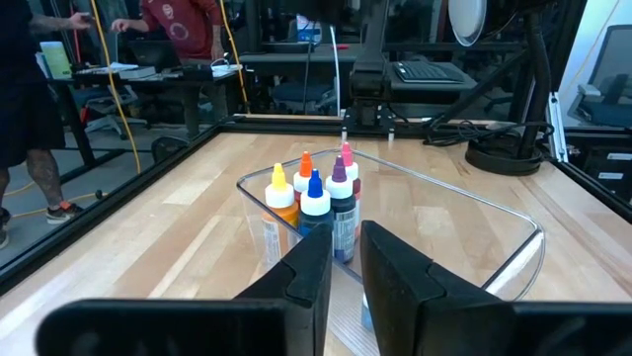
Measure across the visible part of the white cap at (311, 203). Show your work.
Real size ≈ 2.7 cm
Edge pixels: (300, 203), (330, 203)
Size in pixels = 330 − 300 = 30 px
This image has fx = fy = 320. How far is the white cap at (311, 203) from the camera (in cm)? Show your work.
Distance = focal length × real size ÷ size in pixels = 320 × 2.7 ÷ 30 = 28.8 cm
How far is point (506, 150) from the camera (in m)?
0.582
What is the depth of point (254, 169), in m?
0.590
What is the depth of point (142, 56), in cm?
224.6
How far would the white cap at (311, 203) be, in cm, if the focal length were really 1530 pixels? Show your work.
Distance = focal length × real size ÷ size in pixels = 1530 × 2.7 ÷ 30 = 137.7 cm
